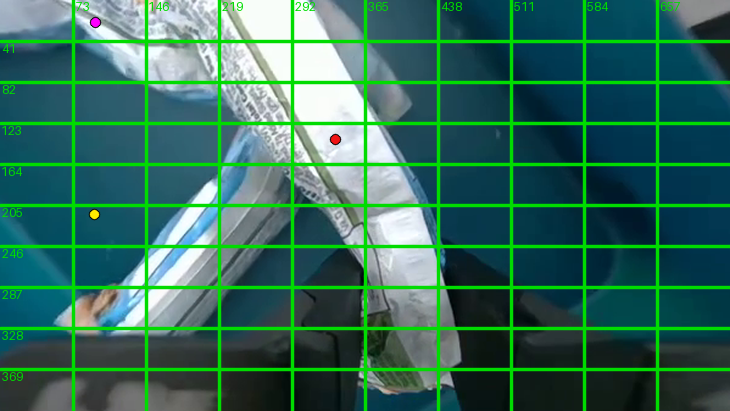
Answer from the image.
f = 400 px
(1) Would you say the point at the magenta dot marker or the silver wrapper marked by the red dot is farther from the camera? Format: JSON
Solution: {"result": "point at the magenta dot marker"}
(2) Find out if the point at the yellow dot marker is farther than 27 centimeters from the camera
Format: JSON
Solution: {"result": false}
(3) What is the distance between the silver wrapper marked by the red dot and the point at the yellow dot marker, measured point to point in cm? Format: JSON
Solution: {"result_cm": 11.0}
